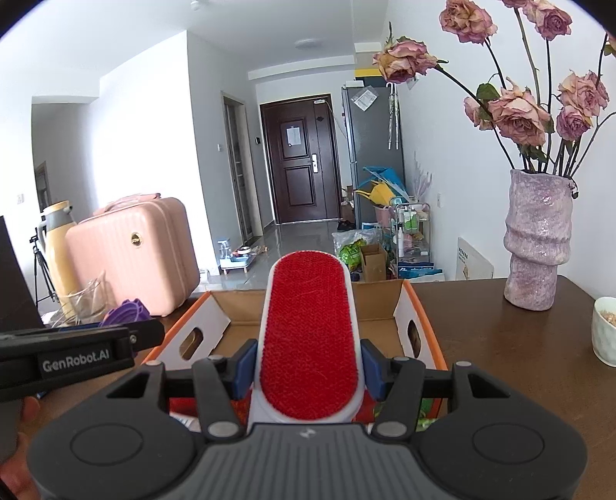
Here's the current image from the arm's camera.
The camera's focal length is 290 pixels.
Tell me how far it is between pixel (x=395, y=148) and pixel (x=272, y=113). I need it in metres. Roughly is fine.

2.5 m.

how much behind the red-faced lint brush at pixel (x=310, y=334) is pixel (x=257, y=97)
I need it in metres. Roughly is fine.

3.9 m.

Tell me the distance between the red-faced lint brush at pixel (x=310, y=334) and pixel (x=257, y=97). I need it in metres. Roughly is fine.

5.0 m.

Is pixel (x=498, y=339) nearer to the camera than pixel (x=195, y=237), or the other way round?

Pixel (x=498, y=339).

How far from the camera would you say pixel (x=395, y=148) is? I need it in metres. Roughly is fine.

2.6 m.

